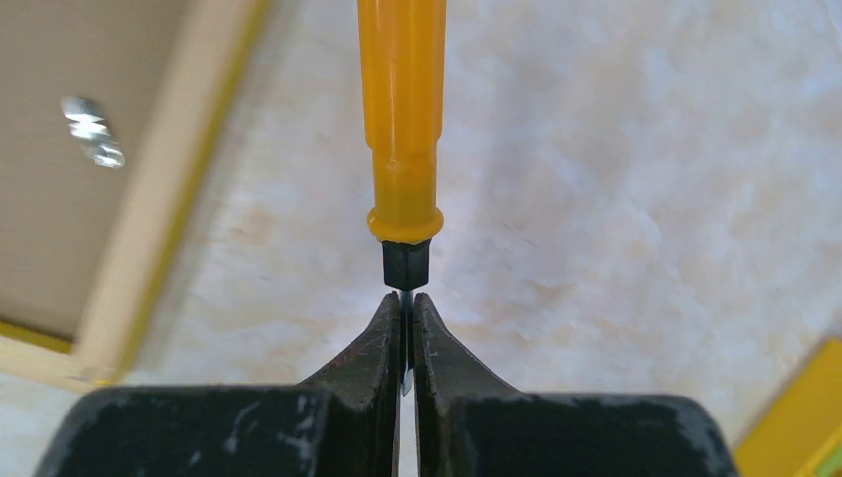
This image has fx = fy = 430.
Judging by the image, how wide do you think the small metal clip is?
~1.1 centimetres.
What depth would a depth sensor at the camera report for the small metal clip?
~15.1 centimetres.
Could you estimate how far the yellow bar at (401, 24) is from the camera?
~8.0 centimetres.
